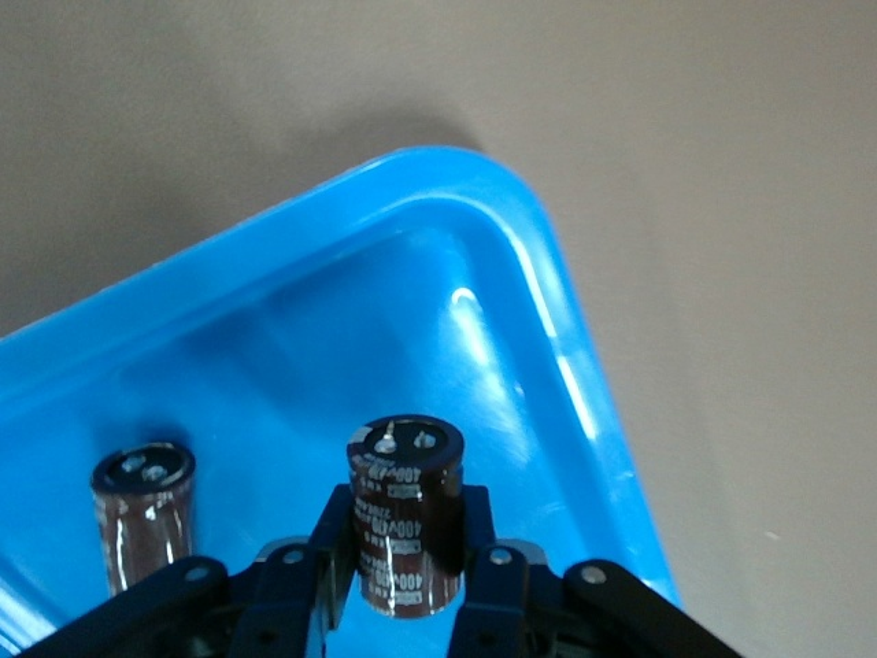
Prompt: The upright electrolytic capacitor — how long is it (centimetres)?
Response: approximately 5.1 cm

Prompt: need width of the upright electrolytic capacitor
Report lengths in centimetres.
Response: approximately 2.8 cm

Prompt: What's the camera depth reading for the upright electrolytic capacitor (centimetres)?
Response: approximately 12.6 cm

